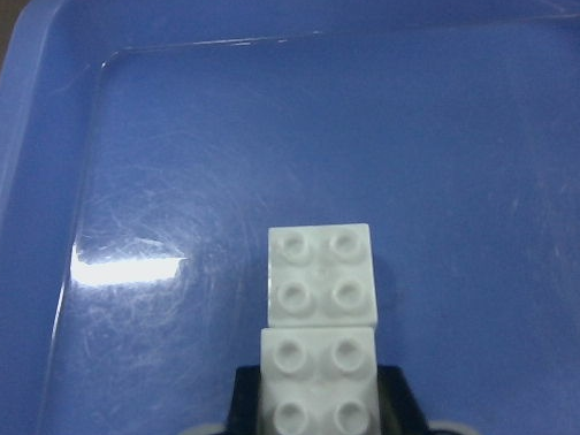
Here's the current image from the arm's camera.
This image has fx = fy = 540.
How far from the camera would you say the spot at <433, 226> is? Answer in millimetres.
It's 188mm away.
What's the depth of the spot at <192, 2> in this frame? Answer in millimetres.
The spot at <192, 2> sits about 221mm away.
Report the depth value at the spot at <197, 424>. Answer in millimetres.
The camera is 165mm from the spot at <197, 424>.
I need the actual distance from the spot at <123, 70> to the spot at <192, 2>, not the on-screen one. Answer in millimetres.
Around 42mm.
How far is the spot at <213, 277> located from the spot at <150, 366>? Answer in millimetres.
About 35mm, straight-line.
